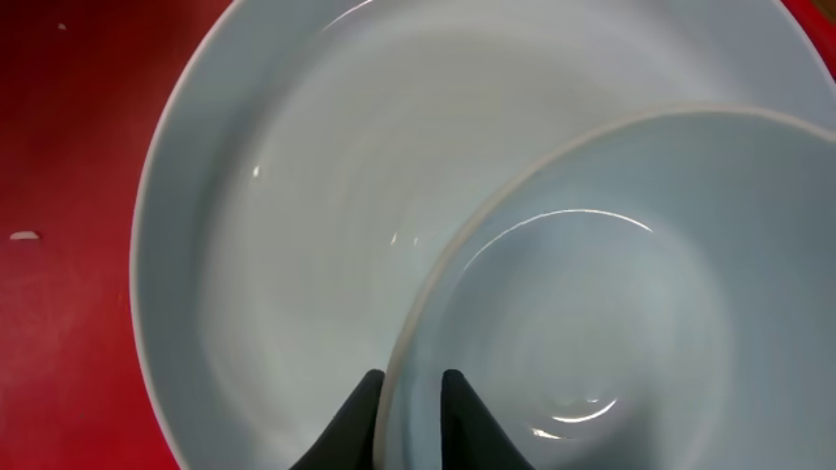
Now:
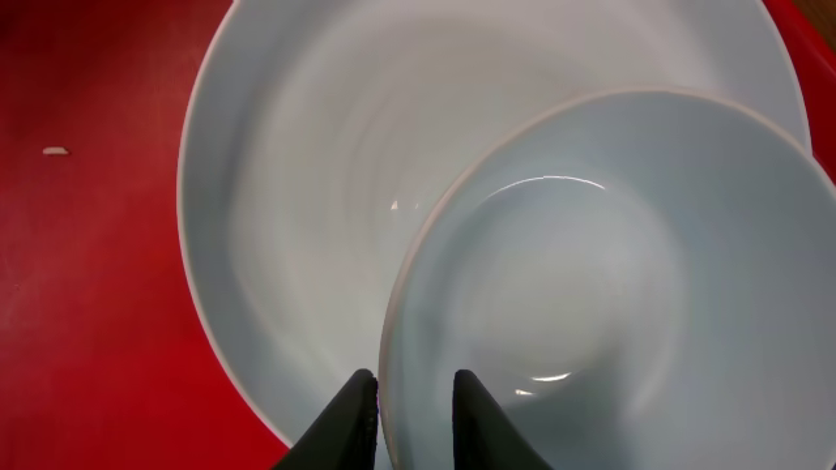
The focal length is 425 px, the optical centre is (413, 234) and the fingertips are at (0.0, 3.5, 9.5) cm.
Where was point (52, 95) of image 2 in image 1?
[24, 175]
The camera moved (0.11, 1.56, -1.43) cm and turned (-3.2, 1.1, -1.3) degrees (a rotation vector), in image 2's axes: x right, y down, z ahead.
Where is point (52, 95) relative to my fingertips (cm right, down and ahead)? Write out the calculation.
Match in image 1: (24, 175)
Lens distortion: small
With the camera's turn undone = (24, 175) rotated by (3.2, -1.1, 1.3) degrees = (6, 140)
Parallax in x = 6 - 52 = -46 px
Pixels from centre = 6 - 413 = -407 px
Depth = (focal length · move right - pixels from centre · move ahead) / parallax = (425 · 0.11 - (-407) · (-1.43)) / (-46) = (46.75 - 582.01) / (-46) = -535.26 / (-46) = 11.6 cm
Right of the camera = (x - centre x) · depth / focal length = (52 - 413) · 11.6 / 425 = -9.9 cm
Down from the camera = (y - centre y) · depth / focal length = (95 - 234) · 11.6 / 425 = -3.8 cm
Offset = (right, down, depth) - fingertips = (-9.9, -3.8, 11.6) - (0.0, 3.5, 9.5) = (-9.9, -7.3, 2.1) cm
Would closing now pinch that exact spot? no
